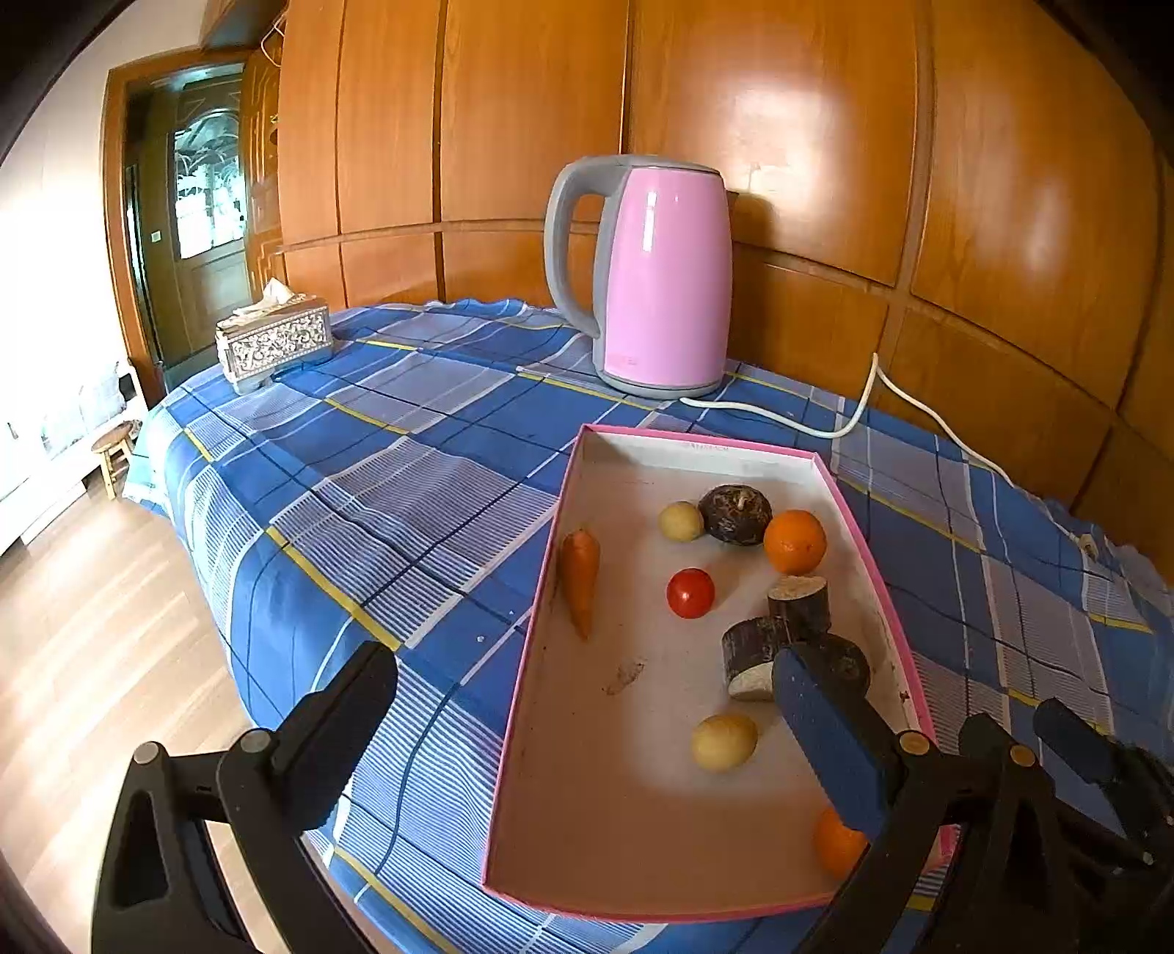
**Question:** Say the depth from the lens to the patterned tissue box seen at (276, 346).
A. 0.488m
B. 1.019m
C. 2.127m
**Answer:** A

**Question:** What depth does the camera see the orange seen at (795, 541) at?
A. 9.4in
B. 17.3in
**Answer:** A

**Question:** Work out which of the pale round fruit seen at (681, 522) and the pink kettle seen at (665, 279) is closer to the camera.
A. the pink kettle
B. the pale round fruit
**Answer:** B

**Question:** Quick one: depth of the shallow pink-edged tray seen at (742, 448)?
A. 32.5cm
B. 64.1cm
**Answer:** A

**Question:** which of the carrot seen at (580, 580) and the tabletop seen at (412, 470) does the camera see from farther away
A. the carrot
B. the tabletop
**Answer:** B

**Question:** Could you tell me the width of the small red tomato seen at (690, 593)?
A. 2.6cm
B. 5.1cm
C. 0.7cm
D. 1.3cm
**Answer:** A

